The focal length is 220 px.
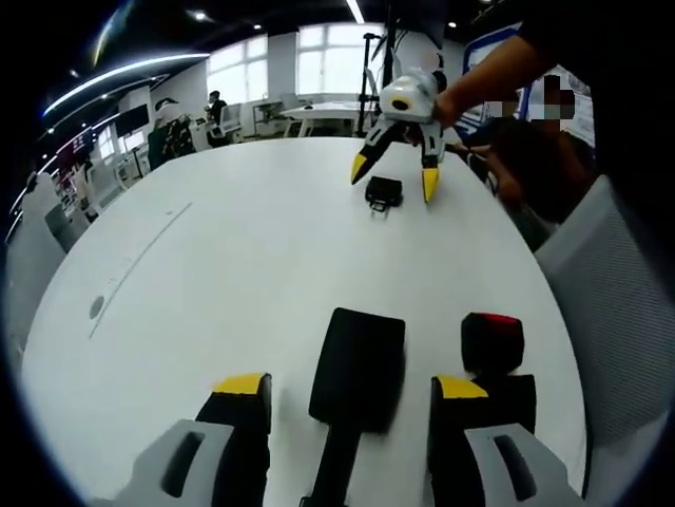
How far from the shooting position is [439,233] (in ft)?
0.840

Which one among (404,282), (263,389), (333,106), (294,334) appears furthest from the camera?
(333,106)

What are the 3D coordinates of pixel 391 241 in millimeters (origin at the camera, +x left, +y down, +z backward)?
(-48, -32, -243)

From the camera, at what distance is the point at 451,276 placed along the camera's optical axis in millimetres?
208

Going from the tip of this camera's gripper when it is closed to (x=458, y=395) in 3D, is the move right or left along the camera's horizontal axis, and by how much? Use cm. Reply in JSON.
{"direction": "right", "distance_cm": 4.5}

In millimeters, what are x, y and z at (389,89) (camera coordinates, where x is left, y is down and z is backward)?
(-54, -237, -219)

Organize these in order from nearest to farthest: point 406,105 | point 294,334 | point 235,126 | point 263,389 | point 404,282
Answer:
1. point 263,389
2. point 294,334
3. point 404,282
4. point 406,105
5. point 235,126

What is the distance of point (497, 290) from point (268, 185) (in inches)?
14.66

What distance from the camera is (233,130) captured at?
2.891 m

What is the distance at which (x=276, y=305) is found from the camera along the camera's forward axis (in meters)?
0.181

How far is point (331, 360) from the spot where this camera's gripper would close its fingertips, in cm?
1.6

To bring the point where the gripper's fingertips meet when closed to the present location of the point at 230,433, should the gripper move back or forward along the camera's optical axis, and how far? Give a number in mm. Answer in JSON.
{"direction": "back", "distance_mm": 62}

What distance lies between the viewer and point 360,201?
305 millimetres

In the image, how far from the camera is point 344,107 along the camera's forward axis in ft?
5.104

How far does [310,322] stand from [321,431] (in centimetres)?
8.4

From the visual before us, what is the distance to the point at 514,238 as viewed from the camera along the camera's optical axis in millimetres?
262

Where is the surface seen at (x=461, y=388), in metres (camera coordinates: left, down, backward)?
(-0.053, 0.055, -0.085)

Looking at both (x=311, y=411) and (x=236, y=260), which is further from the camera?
(x=236, y=260)

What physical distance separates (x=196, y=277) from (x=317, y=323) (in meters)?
0.148

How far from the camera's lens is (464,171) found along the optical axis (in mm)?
443

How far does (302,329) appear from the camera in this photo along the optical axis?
0.167m

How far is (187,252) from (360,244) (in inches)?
8.55

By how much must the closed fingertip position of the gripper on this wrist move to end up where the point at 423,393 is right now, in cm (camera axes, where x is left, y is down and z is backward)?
(-4.8, 2.6, -1.6)

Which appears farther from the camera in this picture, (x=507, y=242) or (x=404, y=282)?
(x=507, y=242)

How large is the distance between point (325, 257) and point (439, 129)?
249mm

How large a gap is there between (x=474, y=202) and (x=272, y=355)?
0.371 m

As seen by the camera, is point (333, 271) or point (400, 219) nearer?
point (333, 271)
